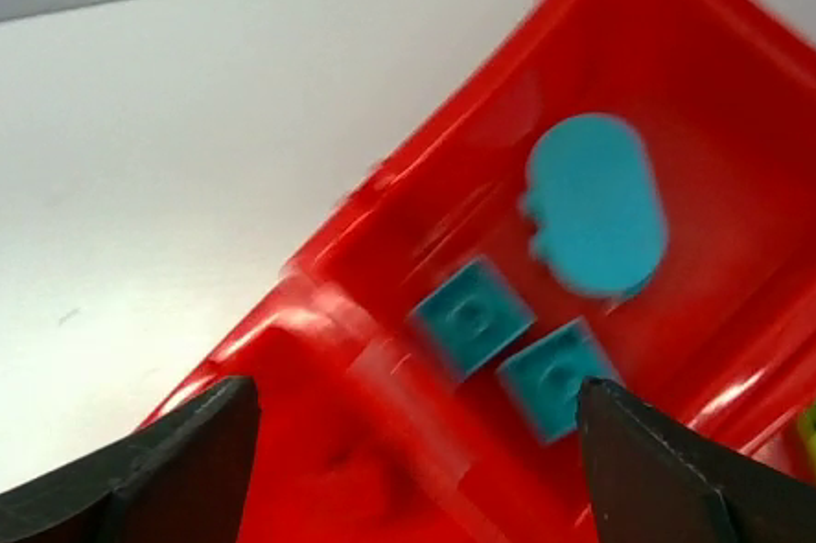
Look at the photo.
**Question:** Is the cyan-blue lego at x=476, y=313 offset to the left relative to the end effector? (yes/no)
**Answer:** no

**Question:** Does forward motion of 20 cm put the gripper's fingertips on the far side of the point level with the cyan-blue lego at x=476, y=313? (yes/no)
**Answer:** yes

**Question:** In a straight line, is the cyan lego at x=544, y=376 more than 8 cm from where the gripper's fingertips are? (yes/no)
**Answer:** yes

